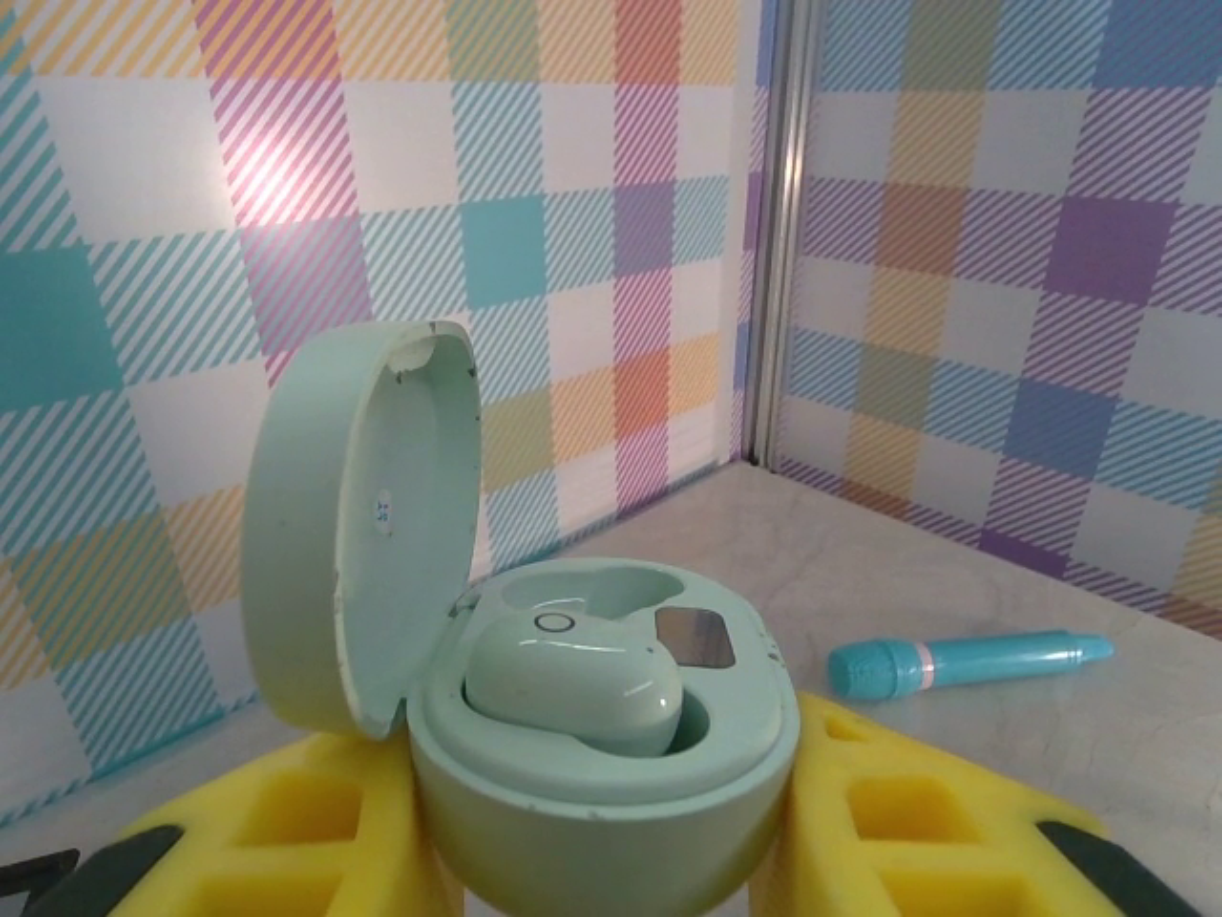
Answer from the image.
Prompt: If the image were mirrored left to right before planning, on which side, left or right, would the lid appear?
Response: right

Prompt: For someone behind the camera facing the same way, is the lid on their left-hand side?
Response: yes

